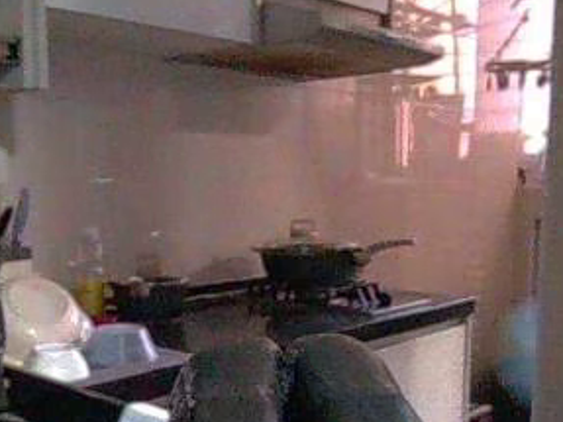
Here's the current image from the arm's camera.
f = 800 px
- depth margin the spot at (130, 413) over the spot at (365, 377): 38.1cm
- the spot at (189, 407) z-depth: 7.7cm
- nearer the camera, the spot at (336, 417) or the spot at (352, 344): The spot at (336, 417)
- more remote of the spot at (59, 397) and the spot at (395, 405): The spot at (59, 397)
